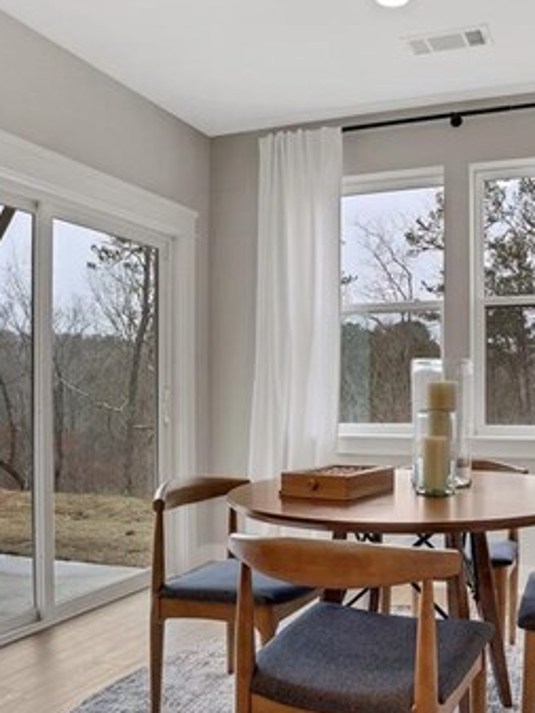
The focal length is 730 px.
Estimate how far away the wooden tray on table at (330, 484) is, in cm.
205.8
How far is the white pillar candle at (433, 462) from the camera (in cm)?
208.0
